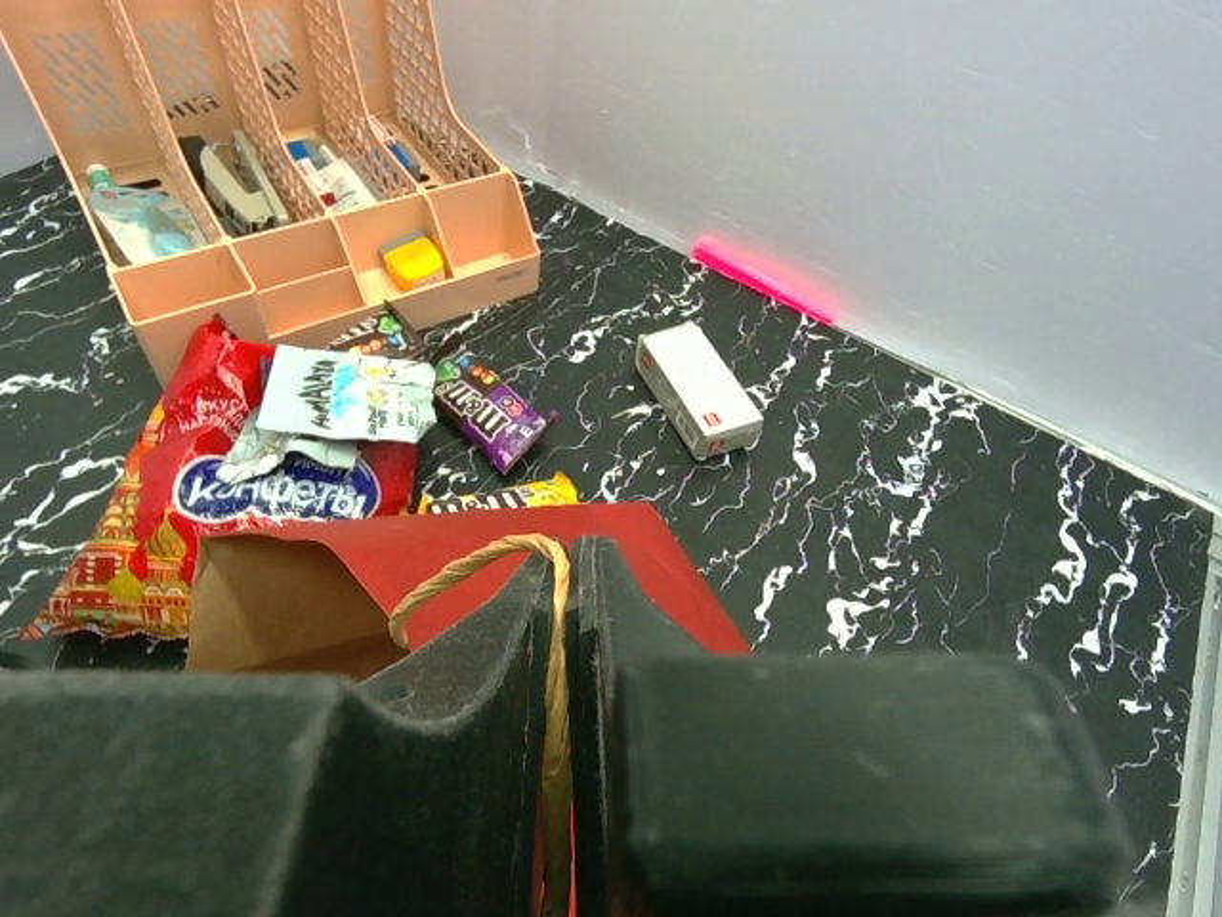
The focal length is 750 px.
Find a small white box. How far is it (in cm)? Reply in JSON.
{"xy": [715, 419], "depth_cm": 58.3}
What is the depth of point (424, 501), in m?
0.526
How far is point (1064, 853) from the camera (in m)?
0.030
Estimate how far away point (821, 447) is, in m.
0.624
